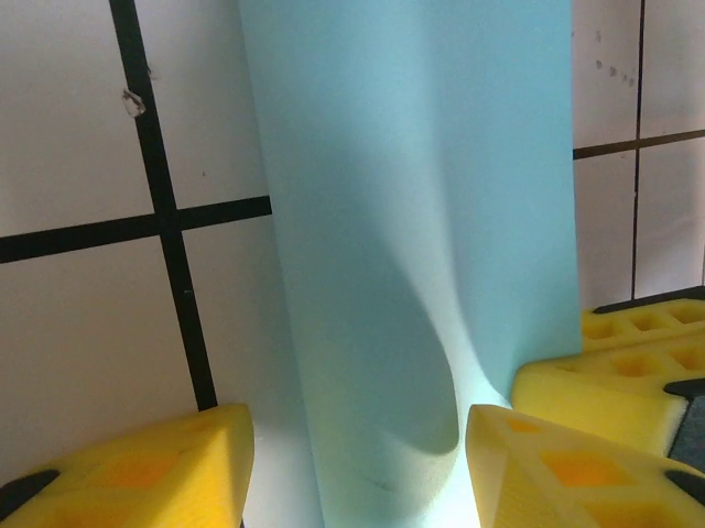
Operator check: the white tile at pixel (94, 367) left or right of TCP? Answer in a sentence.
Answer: To reach the white tile at pixel (94, 367), the hand has to go left.
